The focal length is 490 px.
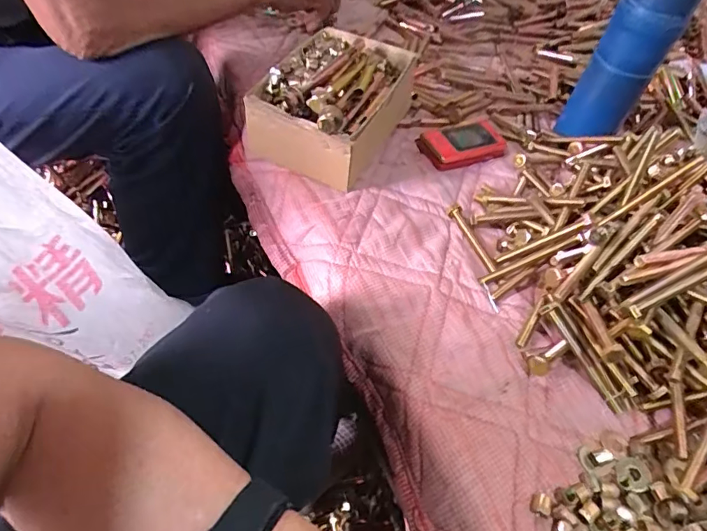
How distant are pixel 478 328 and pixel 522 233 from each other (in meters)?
0.122

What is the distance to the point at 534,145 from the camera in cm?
64.5

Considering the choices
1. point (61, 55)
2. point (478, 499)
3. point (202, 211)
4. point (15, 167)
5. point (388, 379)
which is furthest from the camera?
point (202, 211)

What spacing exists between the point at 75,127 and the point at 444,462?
0.548 metres

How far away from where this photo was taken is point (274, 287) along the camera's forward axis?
36.1 cm

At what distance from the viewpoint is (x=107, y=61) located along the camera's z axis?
0.531m

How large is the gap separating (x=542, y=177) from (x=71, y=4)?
54.4 cm

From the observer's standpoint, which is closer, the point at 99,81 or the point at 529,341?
the point at 529,341

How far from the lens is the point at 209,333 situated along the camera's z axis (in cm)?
34.1

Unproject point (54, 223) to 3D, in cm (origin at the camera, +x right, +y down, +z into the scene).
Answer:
(-29.5, -4.1, 48.2)

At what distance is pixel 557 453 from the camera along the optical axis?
1.257 feet

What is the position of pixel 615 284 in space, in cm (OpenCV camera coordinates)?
(22.3, 1.6, 41.7)

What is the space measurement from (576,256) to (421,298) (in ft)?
0.498

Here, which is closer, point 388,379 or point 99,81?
point 388,379

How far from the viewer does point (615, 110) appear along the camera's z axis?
24.57 inches

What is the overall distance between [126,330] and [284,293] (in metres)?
0.290

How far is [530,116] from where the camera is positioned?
0.694m

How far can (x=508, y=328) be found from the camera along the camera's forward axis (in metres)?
0.450

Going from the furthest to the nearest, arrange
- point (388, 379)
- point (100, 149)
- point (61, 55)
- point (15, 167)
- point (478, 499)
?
point (100, 149) → point (61, 55) → point (15, 167) → point (388, 379) → point (478, 499)

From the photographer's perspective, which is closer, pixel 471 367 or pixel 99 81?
pixel 471 367

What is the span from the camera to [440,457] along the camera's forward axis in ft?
1.213

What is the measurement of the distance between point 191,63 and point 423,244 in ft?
1.035

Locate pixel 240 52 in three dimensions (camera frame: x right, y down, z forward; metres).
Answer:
(-0.156, -0.295, 0.676)
